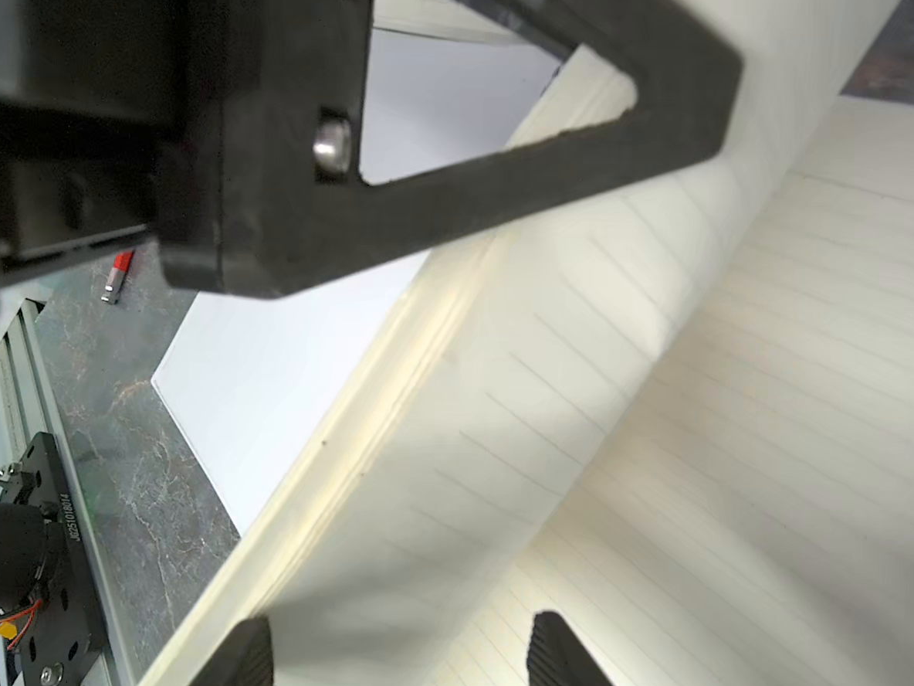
Approach-axis distance from fingertips to the lined page at (885, 423), please. Tell me briefly.
0.054 m ahead.
Left or right: where is the lined page at (885, 423) relative to the jaws? Tell me briefly.
Looks like right.
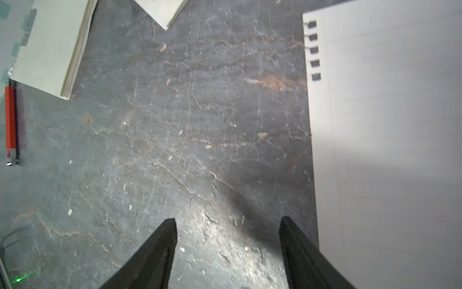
Approach-axis distance from fingertips to the large lined page at (384, 49), please. Tell me briefly.
0.056 m ahead.
Left or right: where is the large lined page at (384, 49) relative to the jaws? Tell me briefly.
Looks like right.
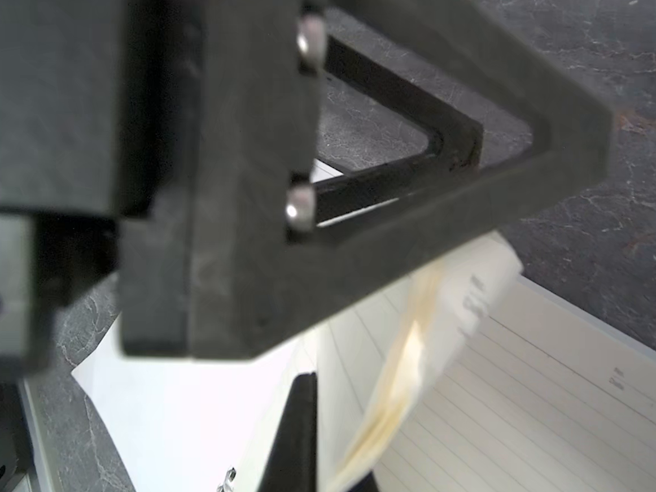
Approach-axis distance from fingertips to the page at (565, 436), please. Tell me briefly.
0.037 m ahead.
Left or right: where is the page at (565, 436) relative to the jaws? Tell me briefly.
Looks like right.
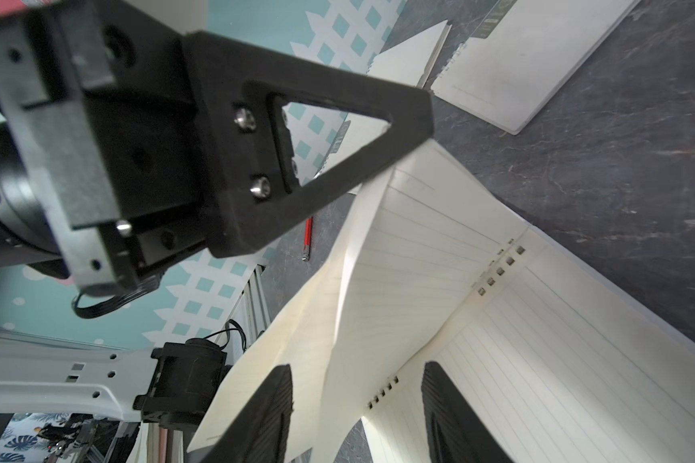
Approach-axis distance from fingertips to the notebook at (599, 397), please. Tell me briefly.
0.031 m ahead.
Left or right: where is the notebook at (599, 397) relative to the jaws? Tell me briefly.
Looks like right.
